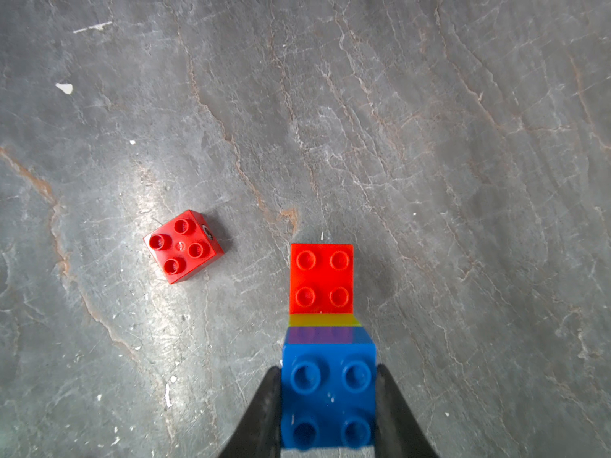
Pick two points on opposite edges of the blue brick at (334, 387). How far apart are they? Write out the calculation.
Physical size ≈ 3.0 cm
Endpoints: (281, 387), (374, 388)
Size in the image = sqrt((374 - 281)^2 + (388 - 387)^2) = 93 px
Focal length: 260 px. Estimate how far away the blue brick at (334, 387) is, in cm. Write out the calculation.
Distance = focal length * physical size / size in the image = 260 * 3.0 / 93 = 8.4 cm
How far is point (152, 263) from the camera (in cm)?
17.2
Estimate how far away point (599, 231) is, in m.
0.208
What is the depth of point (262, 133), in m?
0.186
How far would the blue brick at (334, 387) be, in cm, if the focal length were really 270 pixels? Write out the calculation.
Distance = focal length * physical size / size in the image = 270 * 3.0 / 93 = 8.7 cm
